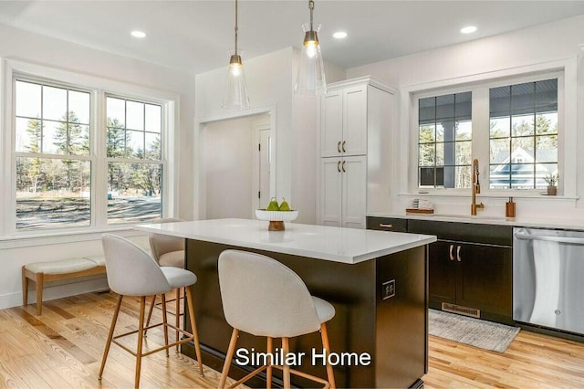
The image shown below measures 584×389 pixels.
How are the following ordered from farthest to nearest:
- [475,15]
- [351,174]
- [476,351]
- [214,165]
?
[214,165], [351,174], [475,15], [476,351]

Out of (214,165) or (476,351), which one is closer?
(476,351)

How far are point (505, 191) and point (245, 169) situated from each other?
368 centimetres

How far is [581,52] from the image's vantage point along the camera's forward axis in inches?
140

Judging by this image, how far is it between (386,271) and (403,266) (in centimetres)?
20

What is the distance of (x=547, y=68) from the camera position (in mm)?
3721

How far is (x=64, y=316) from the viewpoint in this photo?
3703 mm

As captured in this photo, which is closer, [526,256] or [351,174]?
[526,256]

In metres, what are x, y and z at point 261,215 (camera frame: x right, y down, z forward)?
(-0.20, 0.14, 2.65)

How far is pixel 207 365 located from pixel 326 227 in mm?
1222

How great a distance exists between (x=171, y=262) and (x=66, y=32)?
262cm

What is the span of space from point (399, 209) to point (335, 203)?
0.79 metres

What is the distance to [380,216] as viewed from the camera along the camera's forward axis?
167 inches

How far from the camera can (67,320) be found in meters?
3.57

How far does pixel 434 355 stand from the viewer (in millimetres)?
2867

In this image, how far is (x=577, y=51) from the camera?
3.58 meters

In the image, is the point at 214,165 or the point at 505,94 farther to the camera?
the point at 214,165

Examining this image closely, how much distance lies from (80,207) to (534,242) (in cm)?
458

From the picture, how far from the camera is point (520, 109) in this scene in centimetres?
401

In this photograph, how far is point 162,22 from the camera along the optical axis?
3.74 metres

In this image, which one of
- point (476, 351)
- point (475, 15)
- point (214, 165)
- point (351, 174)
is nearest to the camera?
point (476, 351)

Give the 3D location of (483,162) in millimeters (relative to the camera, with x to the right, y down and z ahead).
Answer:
(2023, -333, 4227)

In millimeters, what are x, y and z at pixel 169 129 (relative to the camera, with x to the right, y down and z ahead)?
(-1635, -869, 5320)
